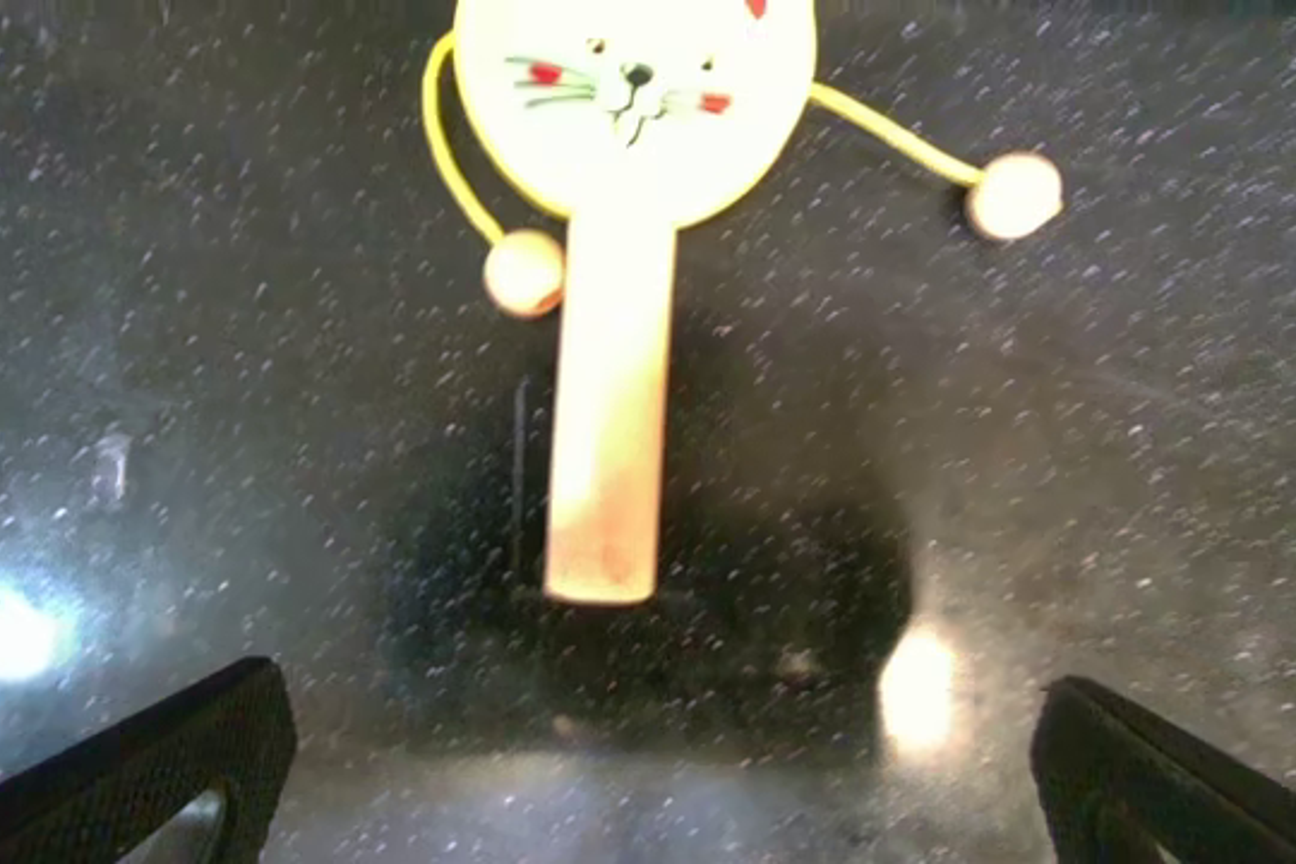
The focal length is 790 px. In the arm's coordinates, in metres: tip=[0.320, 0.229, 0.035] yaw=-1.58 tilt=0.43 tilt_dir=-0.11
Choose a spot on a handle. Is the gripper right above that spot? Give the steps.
Handle: at (622, 236)
Where the gripper would land: (659, 628)
Offset right in the picture ≈ -0.008 m
Offset up in the picture ≈ 0.058 m
Picture right, in the arm's axes = (cos(yaw), sin(yaw)) = (cos(-1.58), sin(-1.58)) = (-0.009, -1.000)
Picture up, in the arm's axes = (-sin(yaw), cos(yaw)) = (1.000, -0.009)
Move = offset right × picture right + offset up × picture up = -0.008 × (-0.009, -1.000) + 0.058 × (1.000, -0.009) = (0.058, 0.007) m
Target = tip + move = (0.320, 0.229) + (0.058, 0.007) = (0.378, 0.236) m
Length of the move = √(0.058² + 0.007²) = 0.058 m
Lined up (within 0.02 m)? 0.058 ≥ 0.02, so no
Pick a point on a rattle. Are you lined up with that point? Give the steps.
Rattle: at (632, 97)
Where the gripper would land: (659, 628)
Offset right in the picture ≈ -0.007 m
Offset up in the picture ≈ 0.077 m
Picture right, in the arm's axes = (cos(yaw), sin(yaw)) = (cos(-1.58), sin(-1.58)) = (-0.009, -1.000)
Picture up, in the arm's axes = (-sin(yaw), cos(yaw)) = (1.000, -0.009)
Move = offset right × picture right + offset up × picture up = -0.007 × (-0.009, -1.000) + 0.077 × (1.000, -0.009) = (0.077, 0.006) m
Target = tip + move = (0.320, 0.229) + (0.077, 0.006) = (0.397, 0.235) m
Length of the move = √(0.077² + 0.006²) = 0.077 m
Lined up (within 0.02 m)? 0.077 ≥ 0.02, so no
